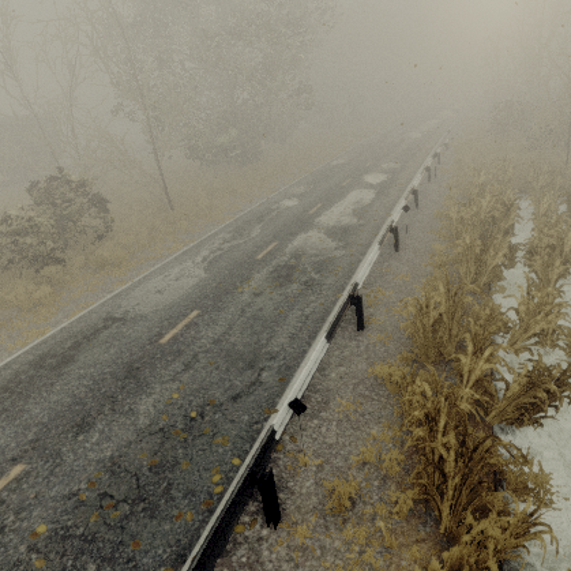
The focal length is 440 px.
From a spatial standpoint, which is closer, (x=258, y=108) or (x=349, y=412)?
(x=349, y=412)

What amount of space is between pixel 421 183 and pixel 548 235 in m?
11.9

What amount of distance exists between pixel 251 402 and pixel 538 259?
7.88 m

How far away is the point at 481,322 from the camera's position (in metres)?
8.86

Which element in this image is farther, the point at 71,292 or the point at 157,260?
the point at 157,260

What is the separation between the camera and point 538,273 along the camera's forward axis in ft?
36.8

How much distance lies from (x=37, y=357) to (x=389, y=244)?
35.4 ft

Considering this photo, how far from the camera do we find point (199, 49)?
24.6 m

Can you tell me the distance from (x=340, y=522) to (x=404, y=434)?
190cm

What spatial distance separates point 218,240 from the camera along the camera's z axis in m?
17.5

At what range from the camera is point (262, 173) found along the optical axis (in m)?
28.3

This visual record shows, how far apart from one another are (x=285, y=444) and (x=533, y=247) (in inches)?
366

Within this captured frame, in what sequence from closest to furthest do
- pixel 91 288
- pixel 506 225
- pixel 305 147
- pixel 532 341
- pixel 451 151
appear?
pixel 532 341 < pixel 506 225 < pixel 91 288 < pixel 451 151 < pixel 305 147

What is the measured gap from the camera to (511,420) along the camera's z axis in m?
7.47

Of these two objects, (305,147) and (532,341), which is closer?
(532,341)

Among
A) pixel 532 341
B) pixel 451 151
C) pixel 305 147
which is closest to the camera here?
pixel 532 341

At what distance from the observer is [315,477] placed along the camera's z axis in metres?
7.13

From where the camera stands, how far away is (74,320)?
1288cm

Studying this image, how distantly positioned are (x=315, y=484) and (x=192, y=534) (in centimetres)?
181

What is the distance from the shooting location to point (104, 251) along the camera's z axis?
16.7 m
